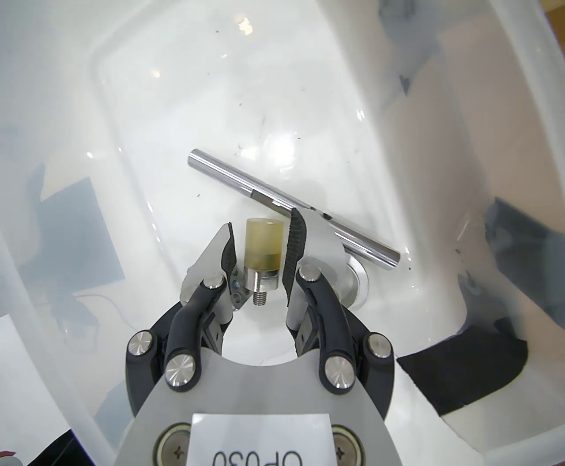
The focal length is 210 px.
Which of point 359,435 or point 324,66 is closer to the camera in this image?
point 359,435

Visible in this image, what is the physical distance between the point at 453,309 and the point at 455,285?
17 mm

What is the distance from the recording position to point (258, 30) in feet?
0.449

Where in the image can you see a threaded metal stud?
(263,246)

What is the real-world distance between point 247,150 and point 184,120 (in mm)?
55

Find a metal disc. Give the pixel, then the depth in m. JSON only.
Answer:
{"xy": [358, 277], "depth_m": 0.148}

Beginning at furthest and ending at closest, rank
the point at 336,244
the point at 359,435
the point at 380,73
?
the point at 380,73
the point at 336,244
the point at 359,435

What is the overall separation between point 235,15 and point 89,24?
0.443 ft

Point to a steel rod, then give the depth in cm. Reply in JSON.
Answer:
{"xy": [229, 171], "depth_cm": 15.6}

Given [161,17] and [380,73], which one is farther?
[161,17]

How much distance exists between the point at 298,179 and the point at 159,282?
145 millimetres

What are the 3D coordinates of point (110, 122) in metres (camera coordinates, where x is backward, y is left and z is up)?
(-0.172, 0.136, 0.089)

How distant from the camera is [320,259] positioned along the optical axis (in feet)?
0.323

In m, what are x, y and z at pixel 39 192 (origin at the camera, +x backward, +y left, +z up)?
(-0.206, 0.239, 0.039)

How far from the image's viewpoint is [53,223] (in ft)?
0.682

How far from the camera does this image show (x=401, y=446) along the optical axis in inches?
6.40

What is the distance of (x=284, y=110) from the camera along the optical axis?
14.2cm

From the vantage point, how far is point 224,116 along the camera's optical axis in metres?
0.151

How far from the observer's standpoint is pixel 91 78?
0.558 feet

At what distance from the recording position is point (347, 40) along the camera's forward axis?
0.127 metres
